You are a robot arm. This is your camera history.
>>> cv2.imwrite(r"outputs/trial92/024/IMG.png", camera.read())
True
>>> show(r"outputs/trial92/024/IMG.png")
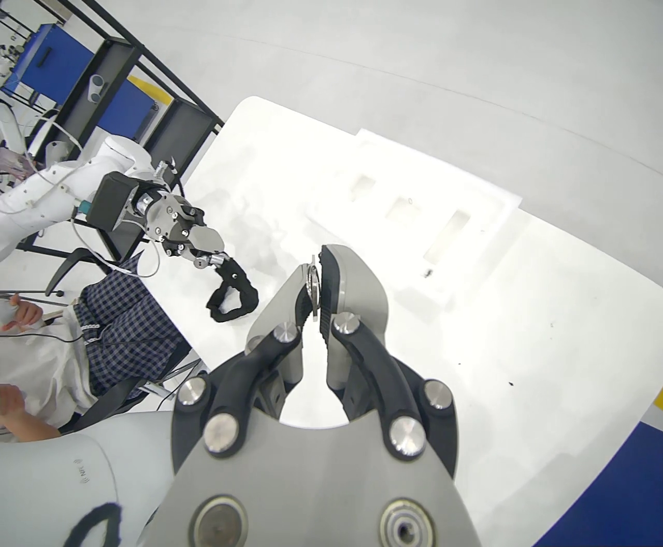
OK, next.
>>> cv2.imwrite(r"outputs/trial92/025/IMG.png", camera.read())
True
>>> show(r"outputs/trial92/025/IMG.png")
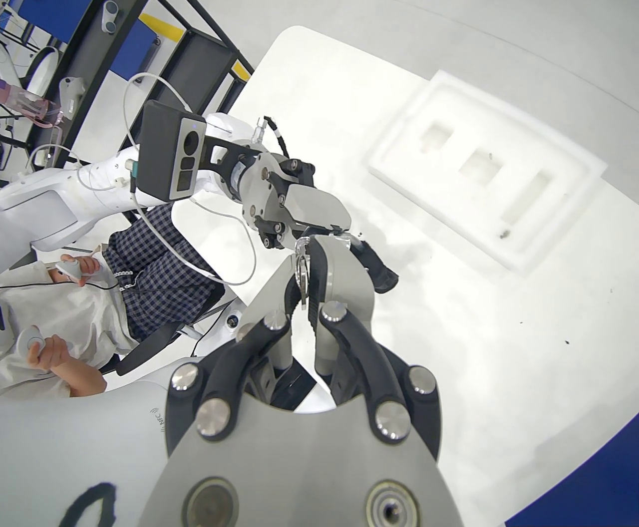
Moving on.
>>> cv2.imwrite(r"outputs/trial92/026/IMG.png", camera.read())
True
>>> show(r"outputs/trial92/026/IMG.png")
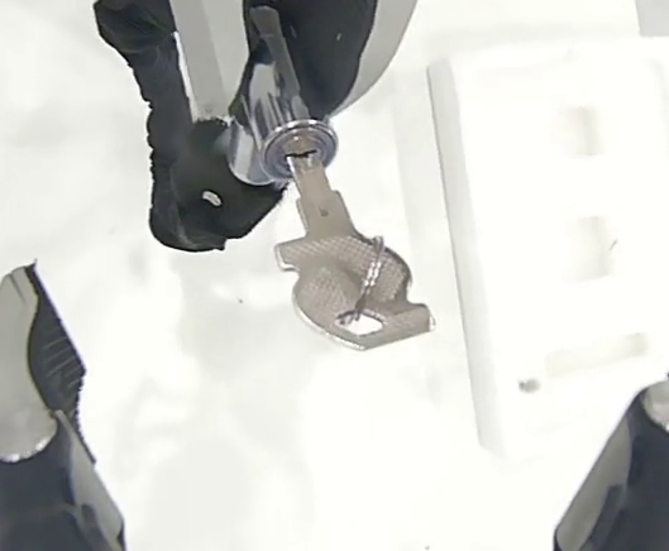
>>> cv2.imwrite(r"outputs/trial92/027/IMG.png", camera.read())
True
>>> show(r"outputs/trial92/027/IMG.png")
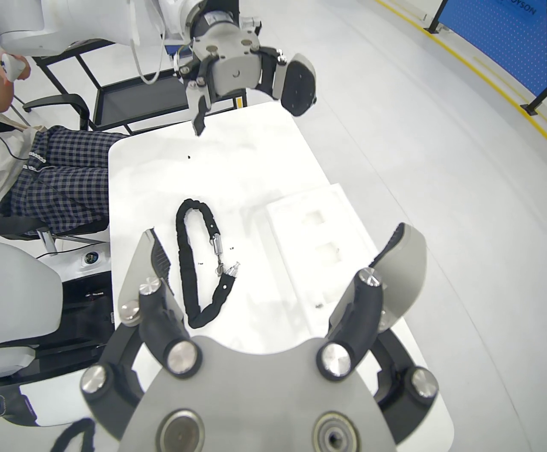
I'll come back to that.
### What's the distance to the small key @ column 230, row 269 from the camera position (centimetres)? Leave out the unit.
47.4

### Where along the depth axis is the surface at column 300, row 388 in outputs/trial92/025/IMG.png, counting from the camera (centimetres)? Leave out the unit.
88.2

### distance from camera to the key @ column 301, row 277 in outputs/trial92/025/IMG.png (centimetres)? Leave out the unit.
11.0

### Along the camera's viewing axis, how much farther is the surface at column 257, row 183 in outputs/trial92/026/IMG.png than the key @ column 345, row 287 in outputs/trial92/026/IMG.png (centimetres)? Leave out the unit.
4.2

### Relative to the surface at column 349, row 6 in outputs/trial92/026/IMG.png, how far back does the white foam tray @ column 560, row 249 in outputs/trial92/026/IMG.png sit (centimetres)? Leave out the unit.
30.8

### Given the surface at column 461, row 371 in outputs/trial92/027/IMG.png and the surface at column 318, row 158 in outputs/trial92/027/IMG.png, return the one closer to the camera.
surface at column 461, row 371 in outputs/trial92/027/IMG.png

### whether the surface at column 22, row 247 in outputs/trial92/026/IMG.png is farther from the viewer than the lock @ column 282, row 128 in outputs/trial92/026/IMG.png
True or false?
true

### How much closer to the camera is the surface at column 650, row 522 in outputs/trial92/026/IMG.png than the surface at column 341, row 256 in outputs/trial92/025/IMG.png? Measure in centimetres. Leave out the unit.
3.9

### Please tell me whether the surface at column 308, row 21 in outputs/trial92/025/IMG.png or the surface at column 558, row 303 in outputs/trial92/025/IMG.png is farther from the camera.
surface at column 308, row 21 in outputs/trial92/025/IMG.png

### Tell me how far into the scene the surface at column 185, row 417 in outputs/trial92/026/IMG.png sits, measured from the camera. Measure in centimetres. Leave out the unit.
44.3

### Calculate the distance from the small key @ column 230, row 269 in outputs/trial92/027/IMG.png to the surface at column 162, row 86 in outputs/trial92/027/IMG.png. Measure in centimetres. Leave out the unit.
117.1

